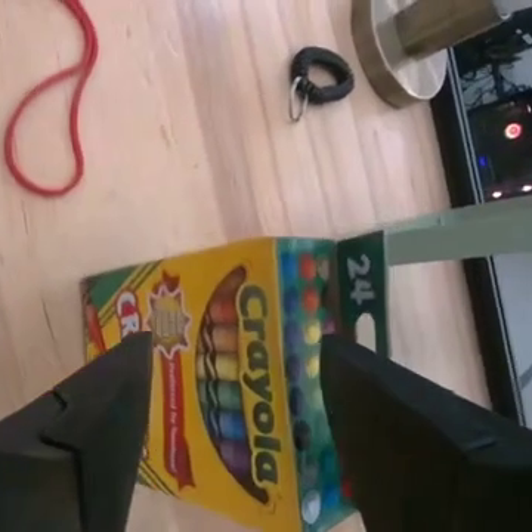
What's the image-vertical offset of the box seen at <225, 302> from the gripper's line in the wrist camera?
up 0.4 cm
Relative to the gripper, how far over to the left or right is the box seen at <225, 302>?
left 0.4 cm
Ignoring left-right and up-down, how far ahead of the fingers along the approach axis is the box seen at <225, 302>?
1.8 cm
